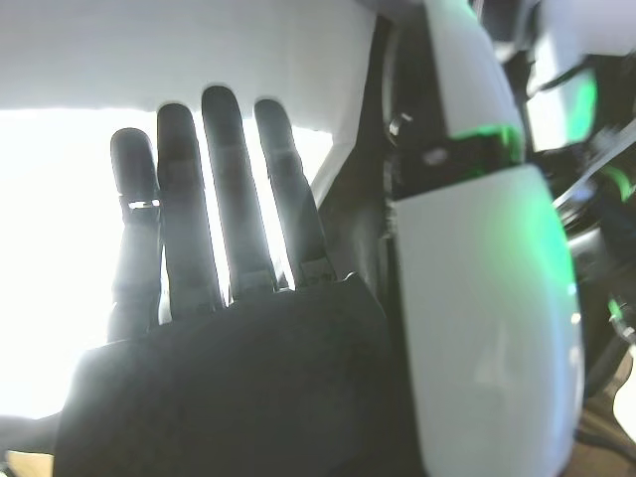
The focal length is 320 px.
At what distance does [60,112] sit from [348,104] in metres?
0.473

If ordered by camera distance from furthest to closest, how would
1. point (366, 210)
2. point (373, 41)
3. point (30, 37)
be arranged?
point (366, 210)
point (373, 41)
point (30, 37)

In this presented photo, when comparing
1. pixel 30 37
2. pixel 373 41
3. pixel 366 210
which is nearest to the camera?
pixel 30 37

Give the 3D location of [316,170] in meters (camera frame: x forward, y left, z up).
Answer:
(0.682, 0.007, 0.184)

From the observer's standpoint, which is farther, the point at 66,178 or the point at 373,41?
the point at 373,41

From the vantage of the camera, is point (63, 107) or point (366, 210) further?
point (366, 210)

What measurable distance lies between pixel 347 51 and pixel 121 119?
1.303 feet

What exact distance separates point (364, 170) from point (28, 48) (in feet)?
2.073

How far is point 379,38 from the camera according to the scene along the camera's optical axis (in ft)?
1.942

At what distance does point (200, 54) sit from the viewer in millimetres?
400

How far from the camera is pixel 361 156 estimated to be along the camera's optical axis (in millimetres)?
747

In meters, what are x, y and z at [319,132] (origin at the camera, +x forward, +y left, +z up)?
(0.616, 0.001, 0.240)

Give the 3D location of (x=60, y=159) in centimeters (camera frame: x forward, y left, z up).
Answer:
(36.4, 31.2, 11.6)

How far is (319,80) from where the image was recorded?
548mm

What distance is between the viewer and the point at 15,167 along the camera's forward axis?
0.341 meters

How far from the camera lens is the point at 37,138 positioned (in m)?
0.337

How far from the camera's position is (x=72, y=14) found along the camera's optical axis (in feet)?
0.989

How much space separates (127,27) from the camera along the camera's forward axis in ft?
1.104

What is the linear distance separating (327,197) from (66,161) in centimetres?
51.8

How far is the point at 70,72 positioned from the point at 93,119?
5.3 centimetres

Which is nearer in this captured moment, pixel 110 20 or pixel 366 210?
pixel 110 20

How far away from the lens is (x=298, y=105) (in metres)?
0.547

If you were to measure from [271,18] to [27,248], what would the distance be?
463 mm
